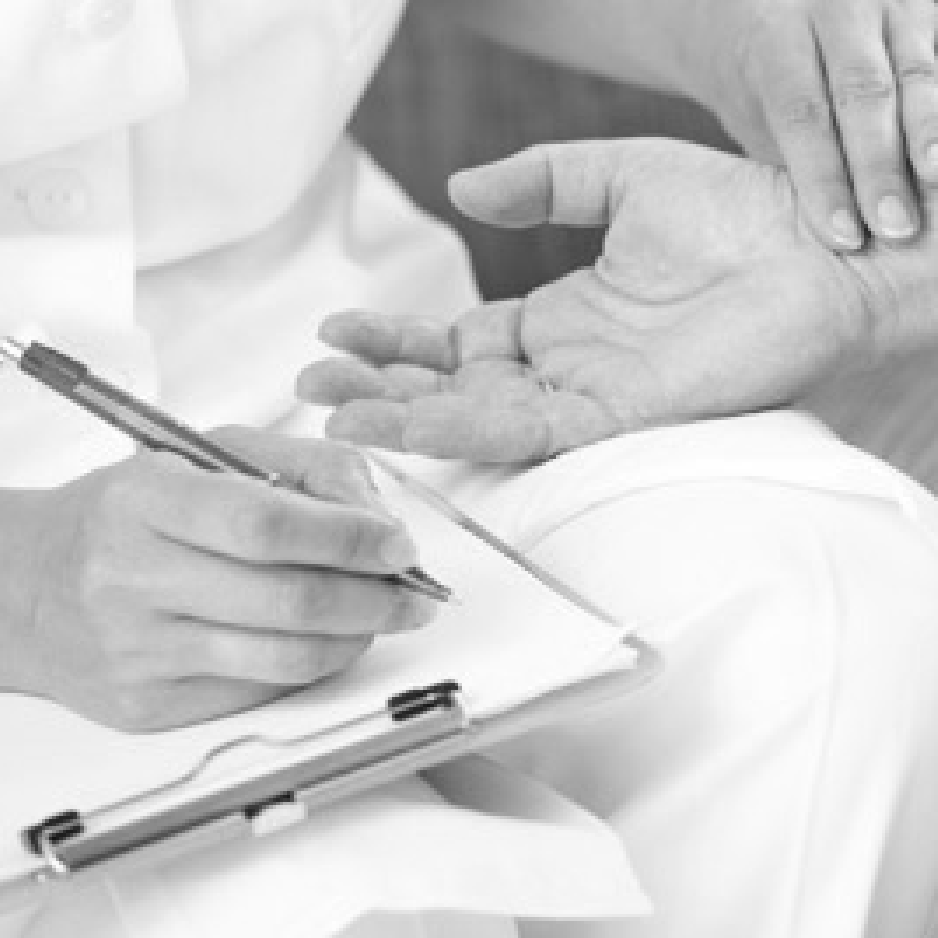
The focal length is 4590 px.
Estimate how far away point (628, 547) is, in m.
1.188
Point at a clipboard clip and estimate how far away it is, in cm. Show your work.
Location: (257, 782)
Opposite edges: (29, 852), (467, 715)
Apparent span = √((467 − 29)² + (852 − 715)²) = 459 px
Actual span ≈ 10.7 cm
Distance from the camera = focal length × actual span / apparent span = 4590 × 10.7 / 459 = 107.0 cm
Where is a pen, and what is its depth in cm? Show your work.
Location: (162, 432)
Opposite edges: (1, 341), (453, 593)
Apparent span = √((453 − 1)² + (593 − 341)²) = 518 px
Actual span ≈ 12.9 cm
Distance from the camera = focal length × actual span / apparent span = 4590 × 12.9 / 518 = 114.3 cm
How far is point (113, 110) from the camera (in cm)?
125.7
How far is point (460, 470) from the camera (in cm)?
129.2
